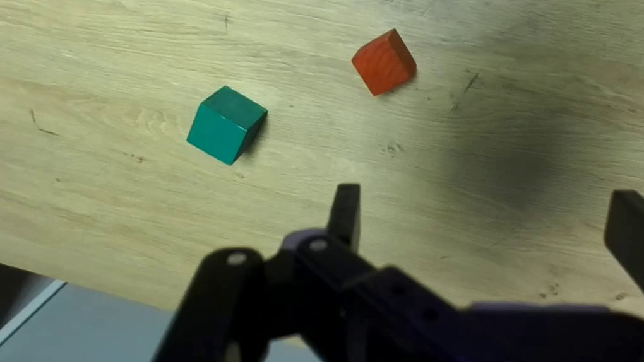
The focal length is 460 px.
Q: In the image, should the red-orange block at (385, 64) move up or down to reach the green block at (225, 127)?
A: down
Q: To get to the red-orange block at (385, 64), must the green block at (225, 127) move right or left in the picture?
A: right
Q: Would you say the red-orange block at (385, 64) is narrower than 20 millimetres? Write 1 for yes and 0 for no.
A: 0
